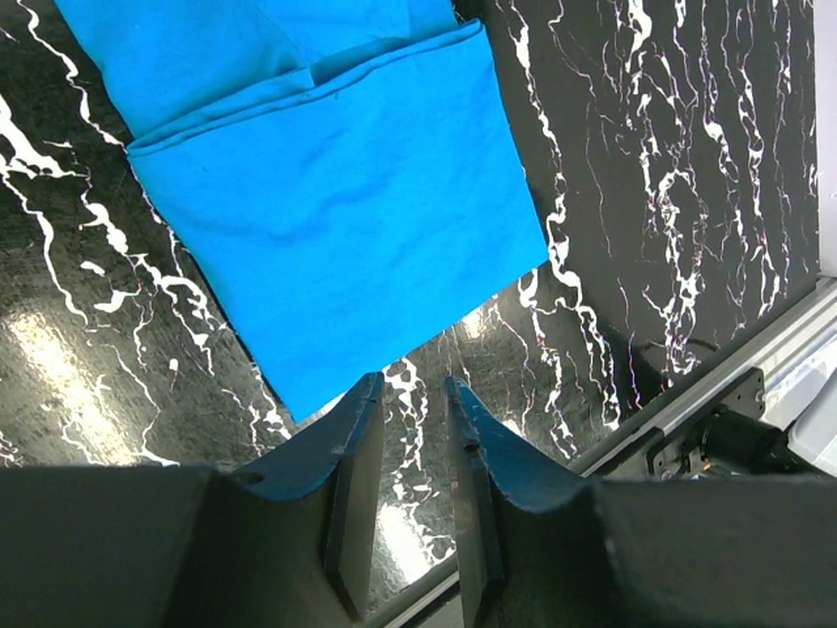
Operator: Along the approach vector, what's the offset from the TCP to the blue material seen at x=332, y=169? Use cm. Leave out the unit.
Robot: 18.4
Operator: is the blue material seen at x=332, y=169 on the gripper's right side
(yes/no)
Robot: No.
